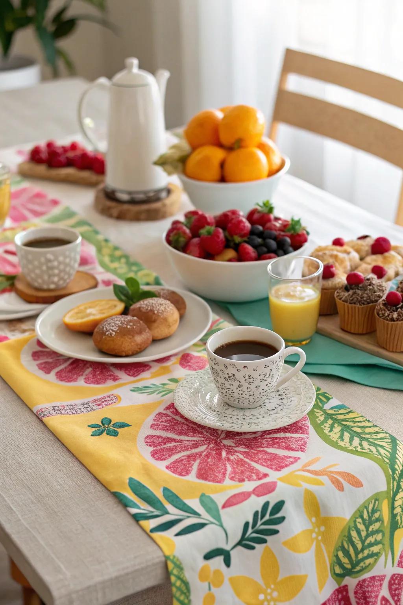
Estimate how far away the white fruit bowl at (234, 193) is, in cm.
135.8
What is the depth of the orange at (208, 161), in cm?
134.7
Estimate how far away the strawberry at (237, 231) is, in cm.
110.4
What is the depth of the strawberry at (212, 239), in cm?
110.2
